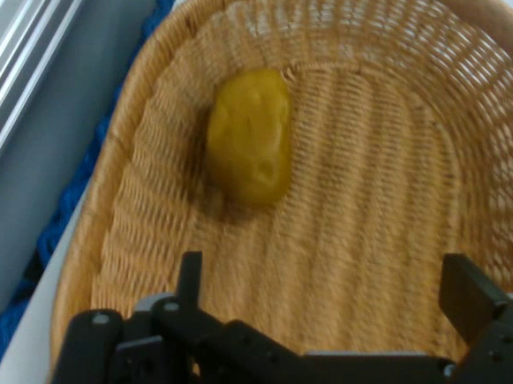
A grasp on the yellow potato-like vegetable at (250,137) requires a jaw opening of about 5 cm.
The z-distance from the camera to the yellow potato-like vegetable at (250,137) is 33 cm.
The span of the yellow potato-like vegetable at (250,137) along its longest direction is 9 cm.
